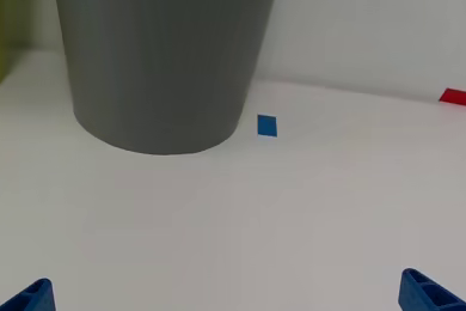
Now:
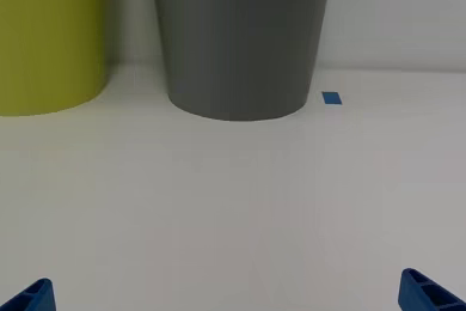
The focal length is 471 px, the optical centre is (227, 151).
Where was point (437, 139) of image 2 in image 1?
[374, 203]
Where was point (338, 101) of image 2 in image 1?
[274, 131]
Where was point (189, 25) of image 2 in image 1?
[89, 38]
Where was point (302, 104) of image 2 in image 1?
[233, 131]
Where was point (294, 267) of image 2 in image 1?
out of view
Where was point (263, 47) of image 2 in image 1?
[179, 75]
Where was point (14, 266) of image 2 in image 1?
out of view
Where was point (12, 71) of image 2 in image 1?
out of view
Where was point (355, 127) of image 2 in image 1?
[283, 175]
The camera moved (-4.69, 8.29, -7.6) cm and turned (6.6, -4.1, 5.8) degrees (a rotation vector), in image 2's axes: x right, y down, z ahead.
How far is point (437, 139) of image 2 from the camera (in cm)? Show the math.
Same point in image 1: (374, 203)
Lens distortion: small
Corrected for the turn = (374, 203) rotated by (-6.6, 4.1, -5.8) degrees = (423, 243)
Disparity in y = 243 − 139 = 104 px
Pixels from centre = 243 − 151 = 92 px
Depth = (focal length × move down − pixels from centre × move ahead) / disparity = (471 × 8.29 − 92 × (-7.6)) / 104 = (3904.59 − (-699.2)) / 104 = 4603.79 / 104 = 44.3 cm
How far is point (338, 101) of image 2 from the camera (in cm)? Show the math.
Same point in image 1: (274, 131)
Lens distortion: small
Corrected for the turn = (274, 131) rotated by (-6.6, 4.1, -5.8) degrees = (309, 179)
Disparity in y = 179 − 101 = 78 px
Pixels from centre = 179 − 151 = 28 px
Depth = (focal length × move down − pixels from centre × move ahead) / disparity = (471 × 8.29 − 28 × (-7.6)) / 78 = (3904.59 − (-212.8)) / 78 = 4117.39 / 78 = 52.8 cm
